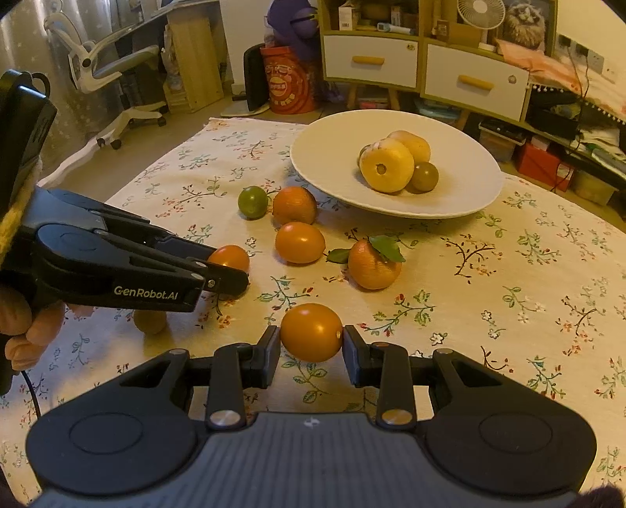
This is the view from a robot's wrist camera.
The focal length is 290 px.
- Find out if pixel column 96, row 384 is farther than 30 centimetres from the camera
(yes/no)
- no
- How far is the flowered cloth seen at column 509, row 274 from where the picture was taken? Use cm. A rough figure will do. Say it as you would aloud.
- twenty centimetres
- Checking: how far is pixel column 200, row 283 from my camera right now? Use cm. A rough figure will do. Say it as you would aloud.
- fourteen centimetres
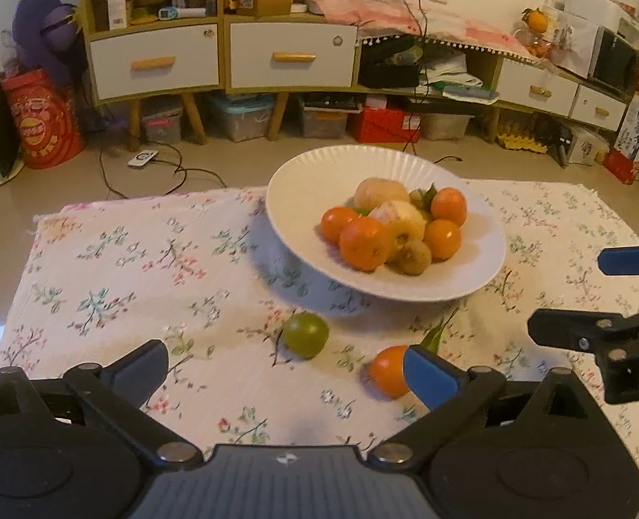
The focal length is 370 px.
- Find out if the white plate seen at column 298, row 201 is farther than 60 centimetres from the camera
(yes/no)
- no
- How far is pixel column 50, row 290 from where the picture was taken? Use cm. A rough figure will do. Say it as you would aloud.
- twenty-four centimetres
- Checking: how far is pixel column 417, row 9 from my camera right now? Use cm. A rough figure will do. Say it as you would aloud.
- ninety-five centimetres
